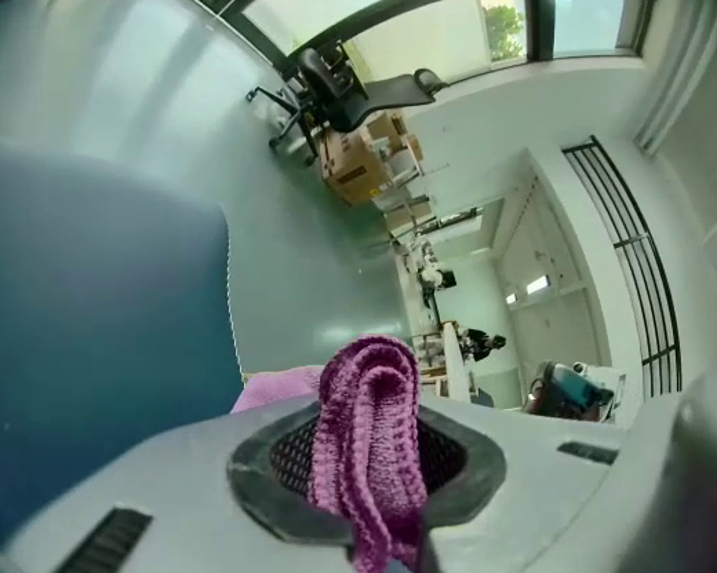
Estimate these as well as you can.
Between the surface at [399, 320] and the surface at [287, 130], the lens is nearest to the surface at [287, 130].
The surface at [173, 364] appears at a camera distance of seventeen centimetres.
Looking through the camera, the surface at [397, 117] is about one hundred forty-nine centimetres away.
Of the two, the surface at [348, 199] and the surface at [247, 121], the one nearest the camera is the surface at [247, 121].
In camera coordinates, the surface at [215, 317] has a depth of twenty-three centimetres.
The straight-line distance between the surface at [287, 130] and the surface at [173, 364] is one hundred forty centimetres.
